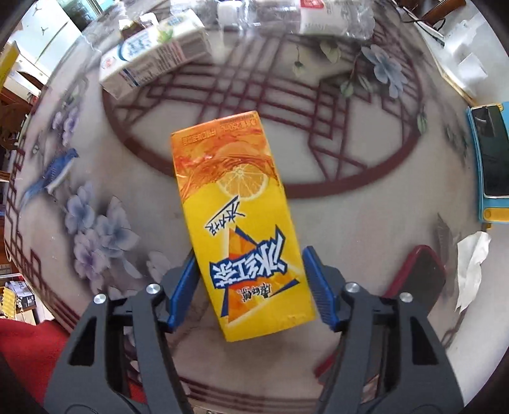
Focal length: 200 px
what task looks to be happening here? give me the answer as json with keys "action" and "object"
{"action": "grasping or releasing", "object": "yellow and orange drink carton"}
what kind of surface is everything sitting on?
it's a round-looking table with a greyish top decorated with flowers, a blue bird and dark red lattice patterns.
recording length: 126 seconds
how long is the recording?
the recording is 126 seconds long.
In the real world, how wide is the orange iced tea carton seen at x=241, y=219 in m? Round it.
0.06 m
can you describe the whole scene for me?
a black gripper with blue pads on its fingers is reaching toward a yellow and orange drink carton on a patterned table. around it are a white and green carton, a clear plastic bottle, a crumpled white tissue and a dark red phone-like item. some red fabric shows at the lower left.
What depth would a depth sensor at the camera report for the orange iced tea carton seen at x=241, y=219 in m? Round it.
0.10 m
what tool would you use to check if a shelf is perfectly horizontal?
a spirit level
